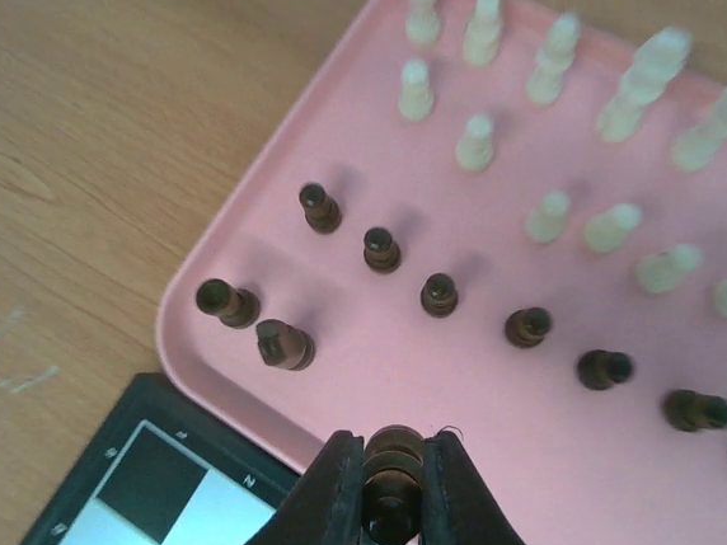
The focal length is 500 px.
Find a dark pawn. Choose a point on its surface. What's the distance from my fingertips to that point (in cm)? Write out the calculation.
Where the fingertips would meet: pixel (396, 460), depth ≈ 9.5 cm
Dark pawn: pixel (235, 306), depth ≈ 19.4 cm
Ahead = object depth - fingertip depth = 19.4 - 9.5 = 9.9 cm
Right of the fingertips ≈ -6.2 cm
Down from the fingertips ≈ -2.5 cm
Total distance = √(ahead² + right² + down²) = √(9.9² + (-6.2)² + (-2.5)²) = 11.9 cm
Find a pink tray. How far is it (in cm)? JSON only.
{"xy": [625, 501], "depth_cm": 18.6}
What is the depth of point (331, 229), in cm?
21.3
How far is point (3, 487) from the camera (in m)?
0.202
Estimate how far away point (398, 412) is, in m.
0.197
